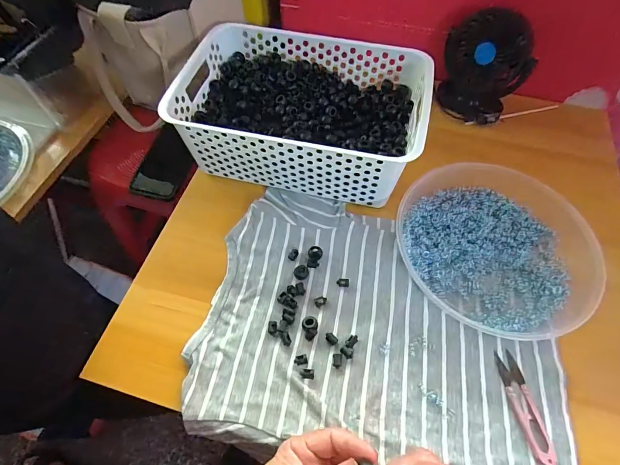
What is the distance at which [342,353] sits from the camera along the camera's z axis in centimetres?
37.0

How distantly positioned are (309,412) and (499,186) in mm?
378

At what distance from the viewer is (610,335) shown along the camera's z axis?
39.1cm

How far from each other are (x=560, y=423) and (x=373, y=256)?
24.8 centimetres

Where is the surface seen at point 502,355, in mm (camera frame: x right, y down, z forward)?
(209, 133, 374)

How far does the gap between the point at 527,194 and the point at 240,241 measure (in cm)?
38.2

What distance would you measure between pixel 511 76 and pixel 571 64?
0.761 ft

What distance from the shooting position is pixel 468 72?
1.680 feet

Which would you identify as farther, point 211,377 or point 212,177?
point 212,177

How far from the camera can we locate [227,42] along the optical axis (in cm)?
50.6

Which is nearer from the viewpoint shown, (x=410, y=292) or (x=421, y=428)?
(x=421, y=428)

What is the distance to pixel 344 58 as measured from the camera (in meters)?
0.49

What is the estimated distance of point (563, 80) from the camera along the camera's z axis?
0.62m

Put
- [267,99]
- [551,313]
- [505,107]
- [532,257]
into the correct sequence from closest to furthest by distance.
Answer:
[551,313] < [532,257] < [267,99] < [505,107]

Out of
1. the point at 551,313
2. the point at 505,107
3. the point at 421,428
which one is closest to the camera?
the point at 421,428

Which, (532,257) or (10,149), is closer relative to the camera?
(532,257)

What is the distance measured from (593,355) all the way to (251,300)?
0.40 metres

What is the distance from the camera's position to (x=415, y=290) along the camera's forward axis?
0.41 meters

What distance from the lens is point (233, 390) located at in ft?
1.17

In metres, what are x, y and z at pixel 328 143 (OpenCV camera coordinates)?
(0.024, -0.115, 0.445)

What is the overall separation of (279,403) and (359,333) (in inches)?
4.37

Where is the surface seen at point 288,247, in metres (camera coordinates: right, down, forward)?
(-0.027, 0.019, 0.438)

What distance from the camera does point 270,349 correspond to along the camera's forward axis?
0.38 meters
